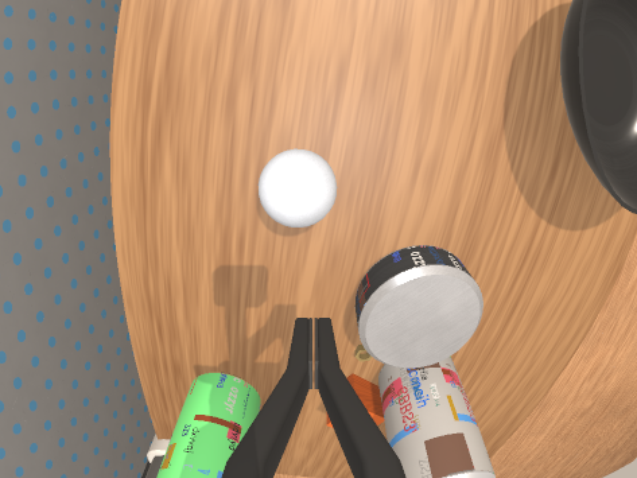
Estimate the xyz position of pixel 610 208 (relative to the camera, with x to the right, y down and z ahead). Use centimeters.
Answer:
(24.3, -2.3, 20.2)

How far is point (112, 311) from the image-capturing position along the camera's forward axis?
2.016 feet

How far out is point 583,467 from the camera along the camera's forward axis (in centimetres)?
44.0

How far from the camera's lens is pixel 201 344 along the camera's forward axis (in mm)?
255

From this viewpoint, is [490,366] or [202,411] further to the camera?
[490,366]

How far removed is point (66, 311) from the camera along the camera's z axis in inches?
18.24

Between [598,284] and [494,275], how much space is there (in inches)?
5.10

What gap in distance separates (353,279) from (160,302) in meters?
0.149

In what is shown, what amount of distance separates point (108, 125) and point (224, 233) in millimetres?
572

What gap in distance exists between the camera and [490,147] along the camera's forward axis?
0.188 meters

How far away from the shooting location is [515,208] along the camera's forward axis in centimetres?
20.4

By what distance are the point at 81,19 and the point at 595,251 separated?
81.9cm

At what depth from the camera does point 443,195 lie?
0.662 feet

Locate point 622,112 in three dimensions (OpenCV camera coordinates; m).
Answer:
(0.232, -0.093, 0.166)

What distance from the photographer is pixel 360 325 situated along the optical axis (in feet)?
0.670
